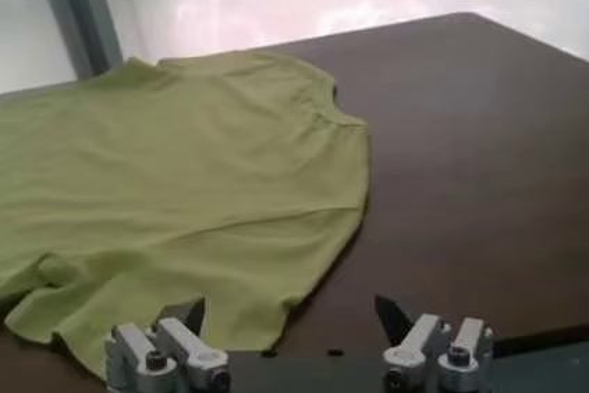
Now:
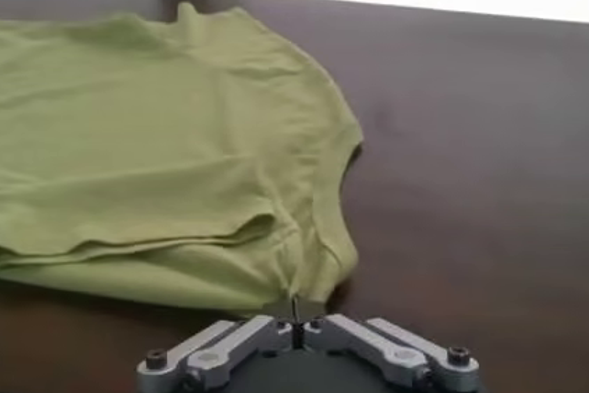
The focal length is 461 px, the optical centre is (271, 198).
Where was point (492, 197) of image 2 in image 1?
[447, 139]
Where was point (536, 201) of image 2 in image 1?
[481, 131]
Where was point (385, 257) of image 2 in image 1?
[390, 204]
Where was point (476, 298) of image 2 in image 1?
[475, 207]
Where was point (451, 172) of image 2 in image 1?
[408, 132]
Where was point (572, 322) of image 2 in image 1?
[551, 198]
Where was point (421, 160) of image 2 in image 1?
[380, 132]
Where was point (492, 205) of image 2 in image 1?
[451, 144]
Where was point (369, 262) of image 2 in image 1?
[381, 212]
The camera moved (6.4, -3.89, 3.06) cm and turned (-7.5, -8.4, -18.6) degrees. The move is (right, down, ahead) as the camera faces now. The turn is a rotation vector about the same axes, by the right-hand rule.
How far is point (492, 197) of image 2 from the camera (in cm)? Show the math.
In image 1: (447, 139)
Lens distortion: small
With the camera's turn undone = (447, 139) rotated by (7.5, 8.4, 18.6) degrees = (554, 148)
Disparity in x = 554 - 492 = 62 px
Pixels from centre = 554 - 271 = 283 px
Depth = (focal length · move right - pixels from centre · move ahead) / disparity = (461 · 6.4 - 283 · 3.06) / 62 = (2950.4 - 865.98) / 62 = 2084.42 / 62 = 33.6 cm
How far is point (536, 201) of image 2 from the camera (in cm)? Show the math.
In image 1: (481, 131)
Lens distortion: small
With the camera's turn undone = (481, 131) rotated by (7.5, 8.4, 18.6) degrees = (595, 151)
Disparity in x = 595 - 536 = 59 px
Pixels from centre = 595 - 271 = 324 px
Depth = (focal length · move right - pixels from centre · move ahead) / disparity = (461 · 6.4 - 324 · 3.06) / 59 = (2950.4 - 991.44) / 59 = 1958.96 / 59 = 33.2 cm
